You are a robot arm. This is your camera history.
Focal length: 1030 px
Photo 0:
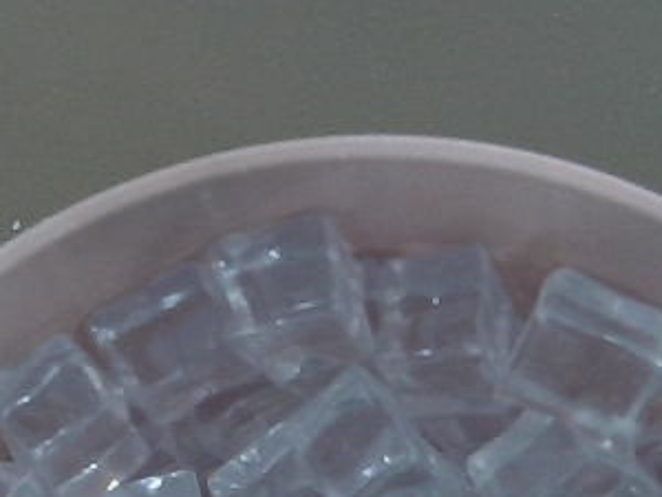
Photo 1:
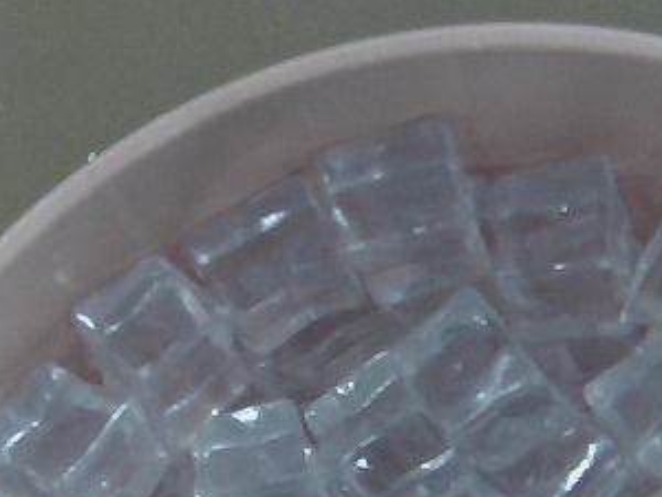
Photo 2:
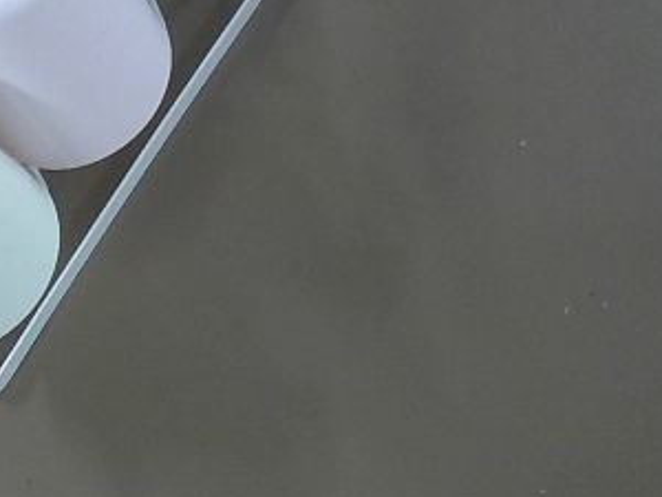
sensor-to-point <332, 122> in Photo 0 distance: 0.25 meters.
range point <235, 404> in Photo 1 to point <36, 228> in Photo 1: 0.06 meters.
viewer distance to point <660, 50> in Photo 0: 0.27 meters.
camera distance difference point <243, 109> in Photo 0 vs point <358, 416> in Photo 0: 0.06 meters.
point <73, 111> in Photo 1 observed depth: 0.24 meters.
